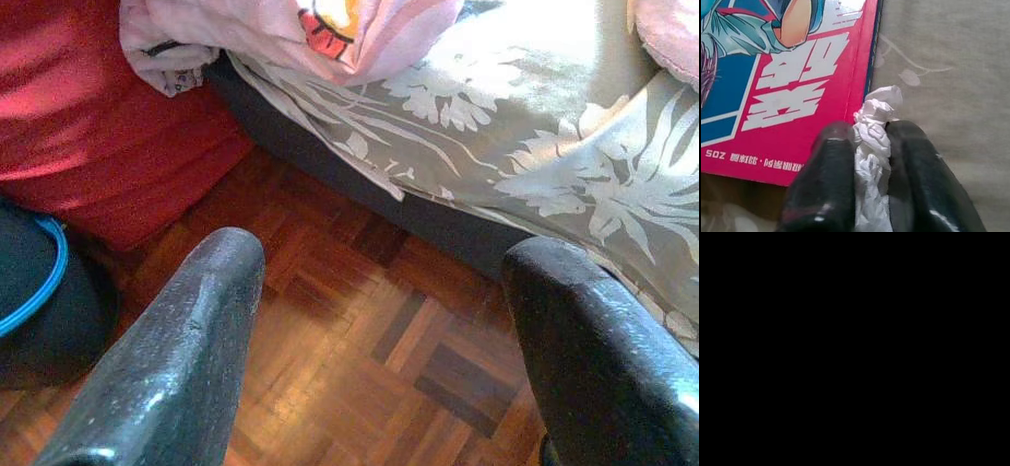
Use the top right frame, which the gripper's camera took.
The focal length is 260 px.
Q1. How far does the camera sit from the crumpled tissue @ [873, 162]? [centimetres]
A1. The camera is 9.9 cm from the crumpled tissue @ [873, 162].

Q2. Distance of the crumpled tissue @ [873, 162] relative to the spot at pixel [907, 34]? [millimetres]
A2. The distance is about 68 mm.

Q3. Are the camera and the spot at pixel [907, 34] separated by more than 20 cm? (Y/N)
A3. N

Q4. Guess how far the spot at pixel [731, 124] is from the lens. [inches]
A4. Somewhere near 4.2 in.

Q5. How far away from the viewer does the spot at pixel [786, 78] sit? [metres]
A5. Looks like 0.111 m.

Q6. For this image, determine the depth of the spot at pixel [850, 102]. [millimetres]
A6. I'd say 107 mm.

